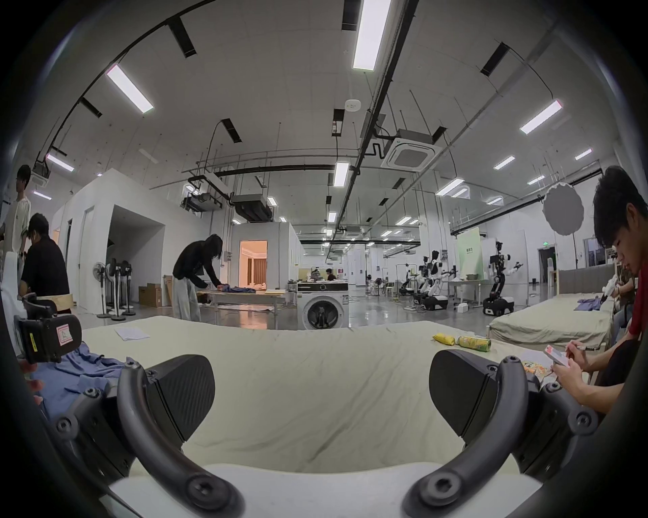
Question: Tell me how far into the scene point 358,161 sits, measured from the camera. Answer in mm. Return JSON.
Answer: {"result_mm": 4227}

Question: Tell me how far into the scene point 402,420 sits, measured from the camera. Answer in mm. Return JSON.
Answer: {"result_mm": 299}

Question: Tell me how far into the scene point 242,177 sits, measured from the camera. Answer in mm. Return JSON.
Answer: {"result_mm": 6814}

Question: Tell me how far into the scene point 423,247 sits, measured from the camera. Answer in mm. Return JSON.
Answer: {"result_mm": 6992}

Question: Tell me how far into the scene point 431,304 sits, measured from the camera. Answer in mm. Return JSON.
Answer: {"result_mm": 4311}

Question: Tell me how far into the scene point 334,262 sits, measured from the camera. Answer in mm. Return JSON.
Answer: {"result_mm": 8416}

